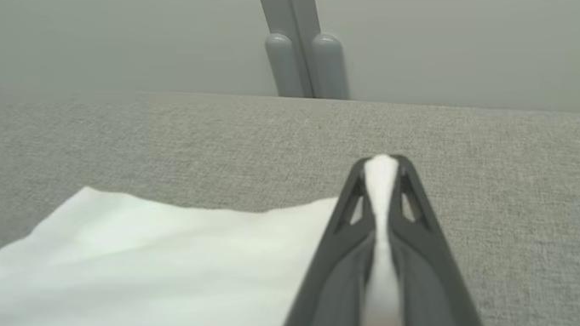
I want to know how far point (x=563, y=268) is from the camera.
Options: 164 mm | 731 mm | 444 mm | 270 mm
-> 164 mm
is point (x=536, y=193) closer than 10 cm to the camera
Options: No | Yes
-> No
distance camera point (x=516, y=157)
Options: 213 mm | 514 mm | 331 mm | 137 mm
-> 213 mm
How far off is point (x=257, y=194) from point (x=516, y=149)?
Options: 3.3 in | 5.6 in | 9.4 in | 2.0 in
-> 5.6 in
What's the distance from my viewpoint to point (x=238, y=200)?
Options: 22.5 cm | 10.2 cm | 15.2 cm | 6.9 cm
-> 22.5 cm
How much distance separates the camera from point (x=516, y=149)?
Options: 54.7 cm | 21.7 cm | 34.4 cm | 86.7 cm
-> 21.7 cm
